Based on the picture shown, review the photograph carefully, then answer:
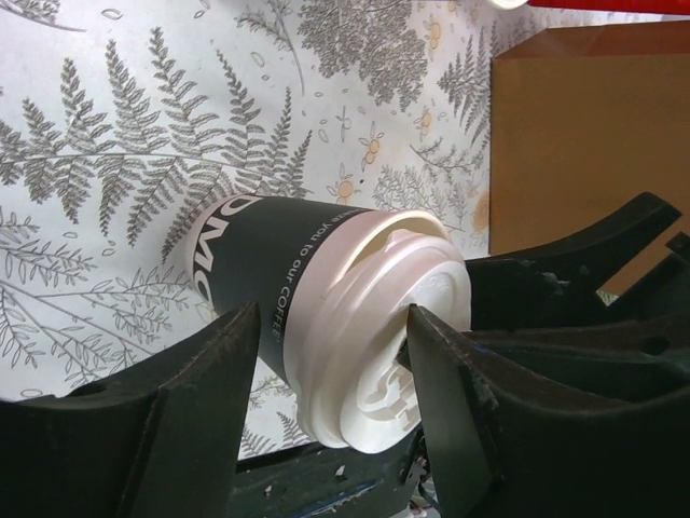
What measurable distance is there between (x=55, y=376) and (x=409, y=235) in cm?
16.6

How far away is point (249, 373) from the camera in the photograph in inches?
5.30

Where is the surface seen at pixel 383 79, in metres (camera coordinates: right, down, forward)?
(0.030, -0.119, 0.273)

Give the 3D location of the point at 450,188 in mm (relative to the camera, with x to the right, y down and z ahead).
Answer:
(100, -66, 372)

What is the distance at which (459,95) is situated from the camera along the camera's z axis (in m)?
0.34

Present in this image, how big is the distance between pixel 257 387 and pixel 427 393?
0.18 meters

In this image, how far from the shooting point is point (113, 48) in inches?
6.44

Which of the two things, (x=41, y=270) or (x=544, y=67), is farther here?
(x=544, y=67)

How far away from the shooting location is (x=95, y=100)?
165 millimetres

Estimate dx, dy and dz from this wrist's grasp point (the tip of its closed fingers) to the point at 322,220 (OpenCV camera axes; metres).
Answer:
(-0.004, -0.033, 0.004)

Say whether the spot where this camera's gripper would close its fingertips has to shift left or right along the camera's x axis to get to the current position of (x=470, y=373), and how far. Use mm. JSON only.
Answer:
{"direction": "right", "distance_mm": 28}

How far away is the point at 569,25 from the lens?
44.4 cm

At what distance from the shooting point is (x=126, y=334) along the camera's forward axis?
0.20 meters

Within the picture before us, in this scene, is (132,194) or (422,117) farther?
(422,117)

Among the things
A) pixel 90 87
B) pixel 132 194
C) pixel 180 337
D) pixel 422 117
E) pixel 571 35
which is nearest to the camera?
pixel 90 87

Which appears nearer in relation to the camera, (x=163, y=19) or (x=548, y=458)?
(x=548, y=458)

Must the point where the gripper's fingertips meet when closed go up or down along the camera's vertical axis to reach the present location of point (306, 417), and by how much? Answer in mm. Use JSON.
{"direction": "down", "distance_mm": 33}

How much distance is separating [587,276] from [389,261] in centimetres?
12.0

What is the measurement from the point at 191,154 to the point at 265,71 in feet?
0.19

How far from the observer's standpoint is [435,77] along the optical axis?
0.31 meters

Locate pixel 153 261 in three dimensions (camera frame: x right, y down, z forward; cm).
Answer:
(-8.8, -0.1, 20.2)

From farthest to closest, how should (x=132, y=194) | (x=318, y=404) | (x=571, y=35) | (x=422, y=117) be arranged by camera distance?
(x=571, y=35), (x=422, y=117), (x=132, y=194), (x=318, y=404)

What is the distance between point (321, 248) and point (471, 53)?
0.905 ft

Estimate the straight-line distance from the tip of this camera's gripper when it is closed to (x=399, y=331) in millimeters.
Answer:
24

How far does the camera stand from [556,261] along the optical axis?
0.20 meters

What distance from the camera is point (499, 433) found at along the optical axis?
0.217ft

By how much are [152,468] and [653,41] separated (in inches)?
15.62
